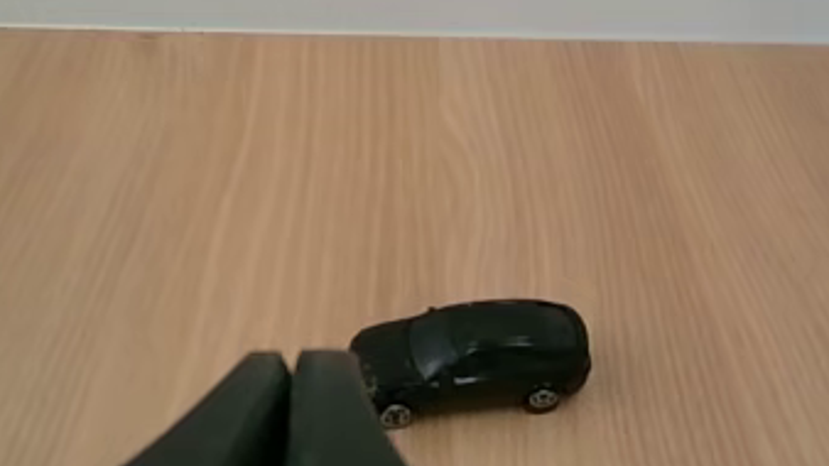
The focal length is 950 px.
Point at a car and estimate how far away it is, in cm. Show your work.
Location: (472, 359)
Edge pixels: (464, 302), (475, 407)
Span in pixels = √((475 - 464)² + (407 - 302)²) = 106 px
Real span ≈ 2.8 cm
Depth = focal length · real span / span in pixels = 950 · 2.8 / 106 = 25.1 cm
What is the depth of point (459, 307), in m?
0.270
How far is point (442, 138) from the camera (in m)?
0.368
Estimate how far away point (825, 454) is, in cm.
25.5
